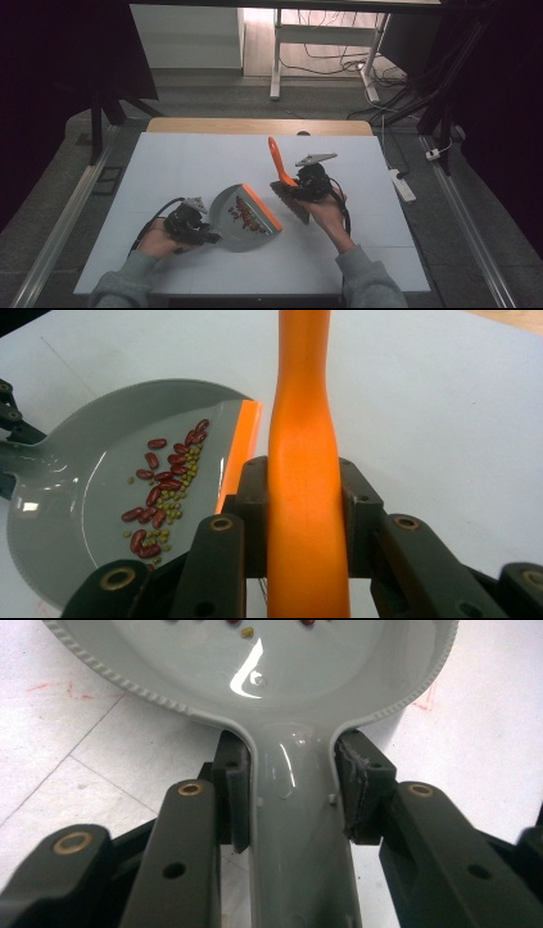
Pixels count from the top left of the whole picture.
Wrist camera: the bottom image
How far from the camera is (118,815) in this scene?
10.2 cm

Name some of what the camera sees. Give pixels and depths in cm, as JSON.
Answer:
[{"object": "dustpan", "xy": [282, 678], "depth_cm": 11.8}]

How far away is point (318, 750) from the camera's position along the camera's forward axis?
0.315 feet

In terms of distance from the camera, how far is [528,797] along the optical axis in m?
0.148

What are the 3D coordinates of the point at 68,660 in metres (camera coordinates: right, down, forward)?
(-0.080, -0.045, 0.108)

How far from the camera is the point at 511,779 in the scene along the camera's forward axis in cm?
14.8

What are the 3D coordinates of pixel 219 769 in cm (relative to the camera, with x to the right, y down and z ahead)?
(-1.5, -0.1, 7.8)

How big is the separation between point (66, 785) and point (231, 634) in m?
0.086

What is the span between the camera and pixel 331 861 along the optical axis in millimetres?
84

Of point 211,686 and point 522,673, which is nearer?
point 211,686

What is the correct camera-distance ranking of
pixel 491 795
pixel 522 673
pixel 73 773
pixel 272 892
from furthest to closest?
1. pixel 522 673
2. pixel 491 795
3. pixel 73 773
4. pixel 272 892

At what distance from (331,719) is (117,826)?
0.292 feet

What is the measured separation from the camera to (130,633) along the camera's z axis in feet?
0.344

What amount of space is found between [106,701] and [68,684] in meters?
0.015

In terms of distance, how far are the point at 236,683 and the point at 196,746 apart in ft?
0.099

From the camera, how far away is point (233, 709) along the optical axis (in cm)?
10.7

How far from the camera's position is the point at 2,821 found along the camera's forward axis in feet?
0.307

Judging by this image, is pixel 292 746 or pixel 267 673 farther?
pixel 267 673
